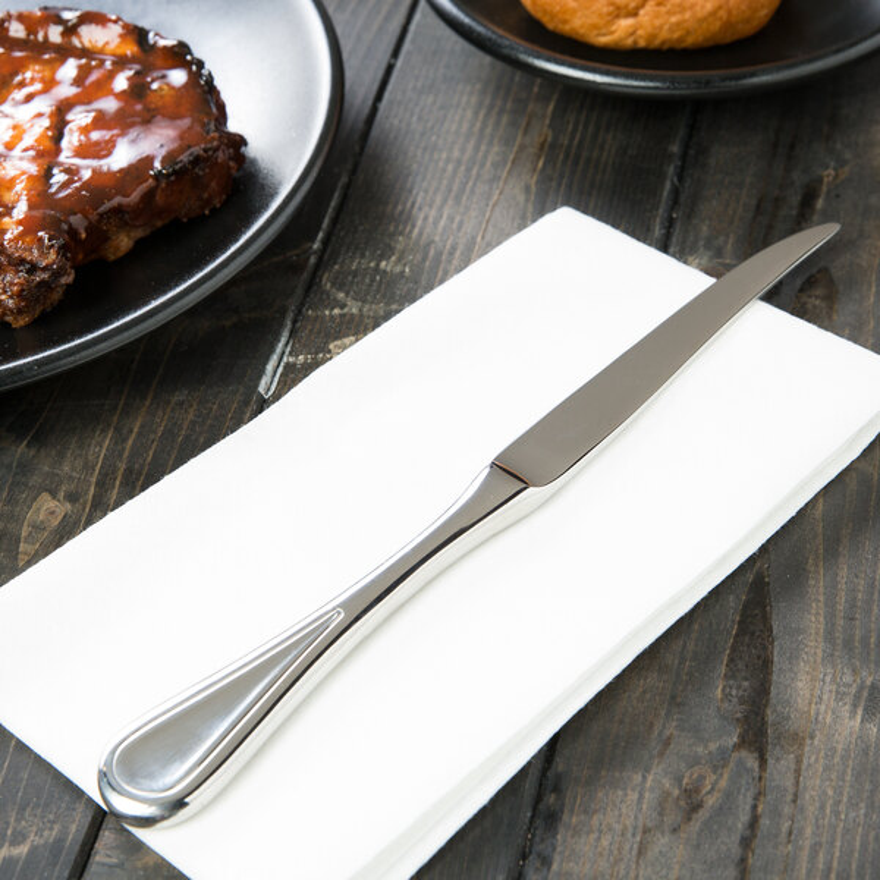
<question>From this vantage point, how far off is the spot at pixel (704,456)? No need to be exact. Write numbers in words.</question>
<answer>Four hundred twenty-five millimetres.</answer>
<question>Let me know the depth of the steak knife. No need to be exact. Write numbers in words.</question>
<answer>Four hundred seven millimetres.</answer>
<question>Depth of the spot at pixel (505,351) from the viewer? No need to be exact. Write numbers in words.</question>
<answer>Four hundred fifty-eight millimetres.</answer>
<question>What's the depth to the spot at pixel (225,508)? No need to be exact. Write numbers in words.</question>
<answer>Four hundred twenty-one millimetres.</answer>
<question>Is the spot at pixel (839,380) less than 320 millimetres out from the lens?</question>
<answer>Nope.</answer>
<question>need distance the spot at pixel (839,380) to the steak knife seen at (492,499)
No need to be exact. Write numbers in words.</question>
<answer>Ninety-nine millimetres.</answer>
